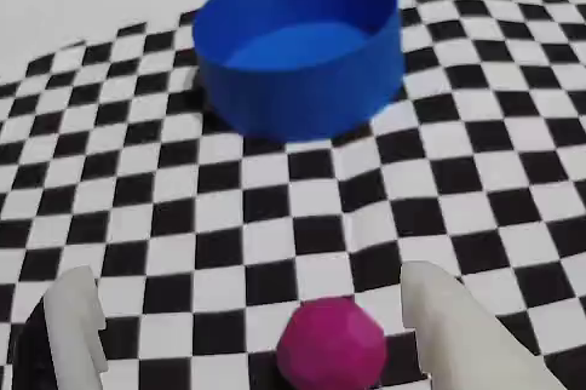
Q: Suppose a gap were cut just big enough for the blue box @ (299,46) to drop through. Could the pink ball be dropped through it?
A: yes
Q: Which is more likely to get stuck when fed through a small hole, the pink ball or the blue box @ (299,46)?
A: the blue box
